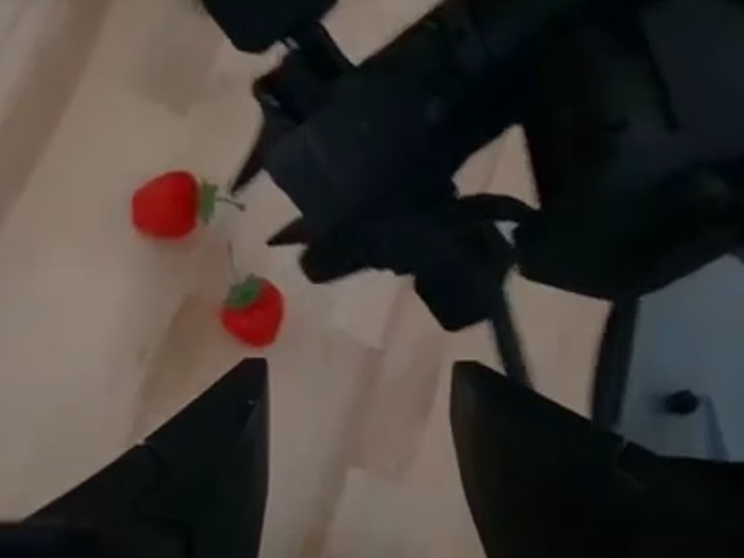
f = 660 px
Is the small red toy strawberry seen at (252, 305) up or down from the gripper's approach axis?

down

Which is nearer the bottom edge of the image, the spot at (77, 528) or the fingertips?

the spot at (77, 528)

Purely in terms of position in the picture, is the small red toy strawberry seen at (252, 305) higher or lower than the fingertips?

higher

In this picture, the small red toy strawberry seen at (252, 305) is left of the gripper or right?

left

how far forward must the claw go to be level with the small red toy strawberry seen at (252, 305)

26.2cm

